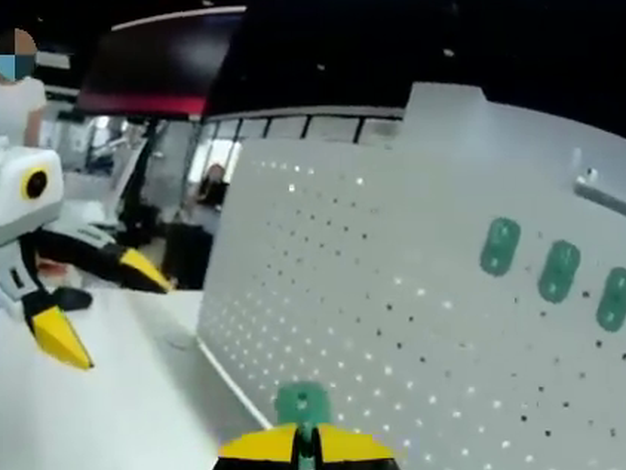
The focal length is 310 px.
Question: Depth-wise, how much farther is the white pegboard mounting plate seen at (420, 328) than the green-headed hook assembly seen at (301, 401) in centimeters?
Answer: 12.3cm

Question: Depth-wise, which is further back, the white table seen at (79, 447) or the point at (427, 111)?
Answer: The point at (427, 111)

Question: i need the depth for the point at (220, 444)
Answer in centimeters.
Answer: 30.6cm

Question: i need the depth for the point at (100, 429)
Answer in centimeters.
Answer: 24.8cm

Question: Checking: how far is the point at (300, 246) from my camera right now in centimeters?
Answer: 36.6cm

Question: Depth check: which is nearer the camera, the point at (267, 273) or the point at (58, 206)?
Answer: The point at (58, 206)

